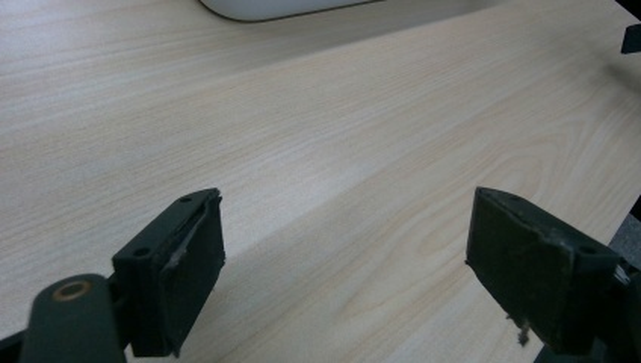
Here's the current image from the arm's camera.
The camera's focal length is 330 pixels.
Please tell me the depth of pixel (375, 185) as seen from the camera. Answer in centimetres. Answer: 16.6 cm from the camera.
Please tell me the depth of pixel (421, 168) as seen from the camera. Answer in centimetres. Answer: 18.1 cm from the camera.
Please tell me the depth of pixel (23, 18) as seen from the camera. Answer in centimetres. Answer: 14.9 cm from the camera.
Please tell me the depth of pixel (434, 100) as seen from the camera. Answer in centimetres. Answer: 21.4 cm from the camera.
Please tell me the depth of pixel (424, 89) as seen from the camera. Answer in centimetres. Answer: 21.6 cm from the camera.
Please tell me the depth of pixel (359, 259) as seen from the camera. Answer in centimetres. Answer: 14.4 cm from the camera.
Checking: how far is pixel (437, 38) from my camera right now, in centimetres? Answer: Its depth is about 25.4 cm.
